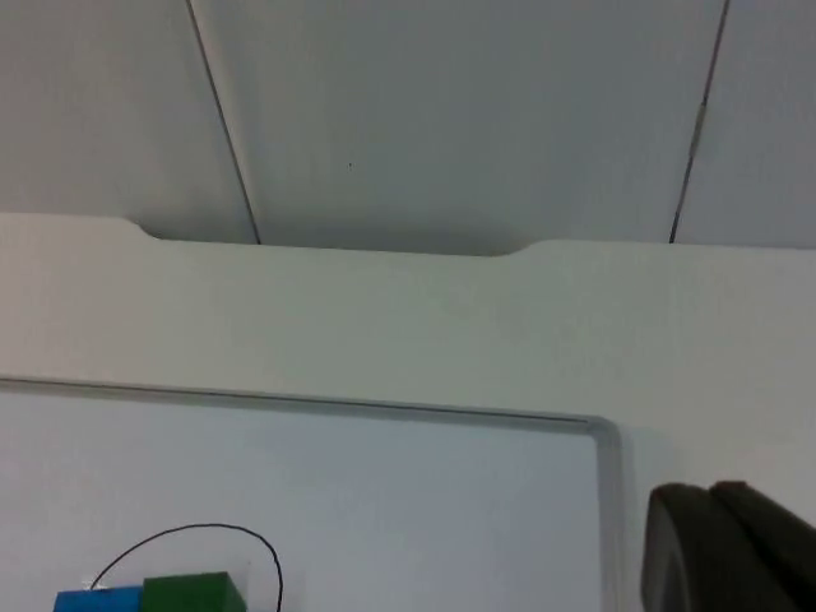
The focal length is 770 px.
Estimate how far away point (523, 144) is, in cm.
64.1
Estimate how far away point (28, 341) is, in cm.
65.7
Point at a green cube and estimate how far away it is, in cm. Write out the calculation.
Pixel: (202, 592)
Edge pixels: (143, 592), (237, 592)
Apparent size = 237 - 143 = 94 px
Physical size ≈ 5.2 cm
Distance = focal length × physical size / apparent size = 770 × 5.2 / 94 = 42.6 cm
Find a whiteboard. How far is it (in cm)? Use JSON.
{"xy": [389, 509], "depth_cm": 52.2}
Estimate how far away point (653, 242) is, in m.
0.700
